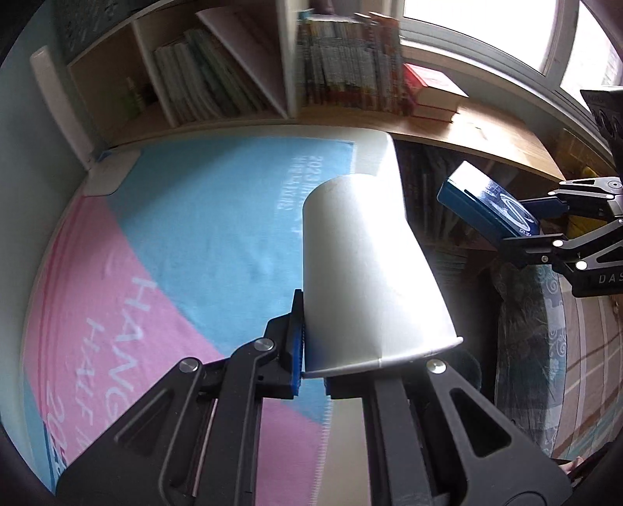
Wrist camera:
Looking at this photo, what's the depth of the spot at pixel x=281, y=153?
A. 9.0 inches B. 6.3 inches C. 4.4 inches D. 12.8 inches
D.
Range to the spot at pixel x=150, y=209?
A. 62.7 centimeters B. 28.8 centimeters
B.
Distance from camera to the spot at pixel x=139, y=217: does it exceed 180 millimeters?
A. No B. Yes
B.
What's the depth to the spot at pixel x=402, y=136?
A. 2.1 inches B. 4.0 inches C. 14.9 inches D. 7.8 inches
C.
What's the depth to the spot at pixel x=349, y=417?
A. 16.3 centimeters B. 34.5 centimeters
A.
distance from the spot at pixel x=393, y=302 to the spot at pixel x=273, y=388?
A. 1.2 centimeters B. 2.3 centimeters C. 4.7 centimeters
C.
